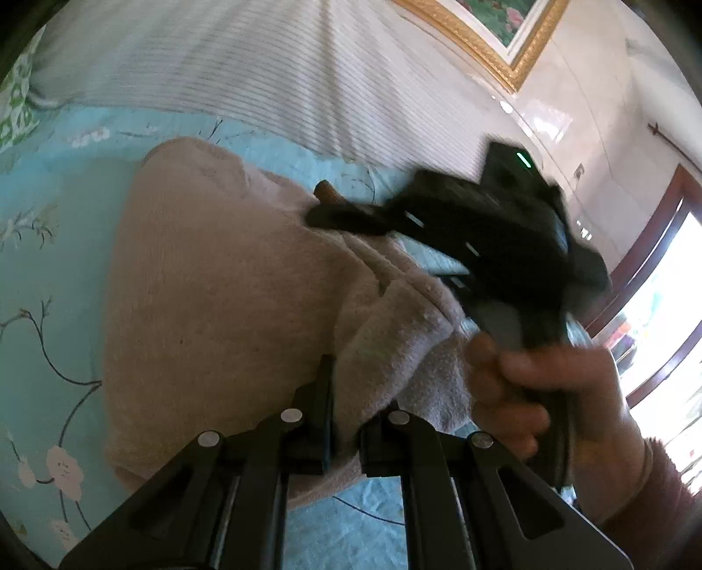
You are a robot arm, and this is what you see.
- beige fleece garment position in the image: (x=220, y=316)
